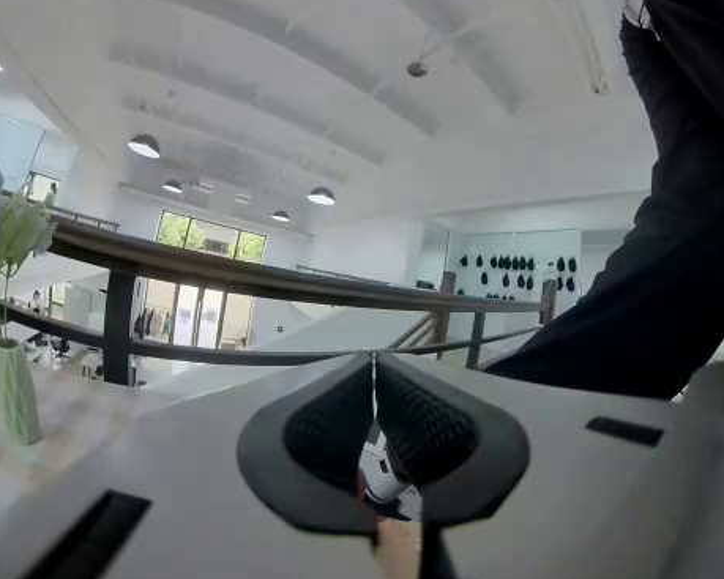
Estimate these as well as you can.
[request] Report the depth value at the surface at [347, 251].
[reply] Close to 5.86 m.
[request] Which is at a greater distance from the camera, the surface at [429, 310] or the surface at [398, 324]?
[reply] The surface at [398, 324] is more distant.
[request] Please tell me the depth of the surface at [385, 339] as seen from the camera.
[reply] About 2.77 m from the camera.
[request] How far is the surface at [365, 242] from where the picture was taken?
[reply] That's 5.31 m.
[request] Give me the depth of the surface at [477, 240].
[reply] Estimated at 4.86 m.
